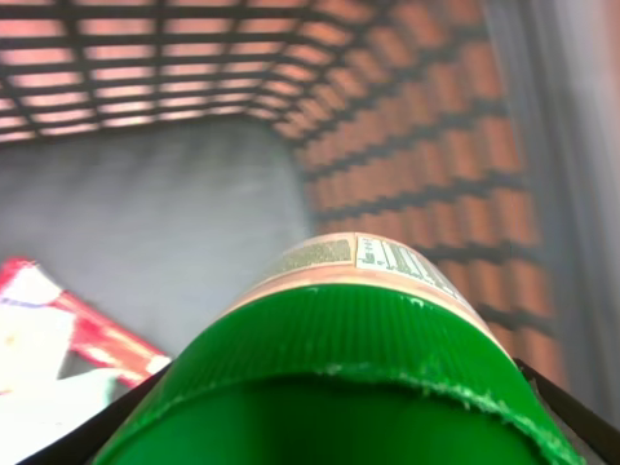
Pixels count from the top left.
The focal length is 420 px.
The estimated depth of pixel x=27, y=111 from the camera is 0.256 m.
In the real scene, pixel x=185, y=158 and pixel x=178, y=175 are separated by 0.014 m, point to point.
Measured from the camera, pixel x=485, y=199 is 0.205 m away.
The distance from the camera to pixel x=348, y=98 comes out to 0.270 m.
From the viewpoint of this photo, pixel x=220, y=309 is 0.343 m away.
Measured from the camera, pixel x=359, y=141 is 0.280 m away.
Pixel x=185, y=158 lies at roughly 0.340 m from the camera.
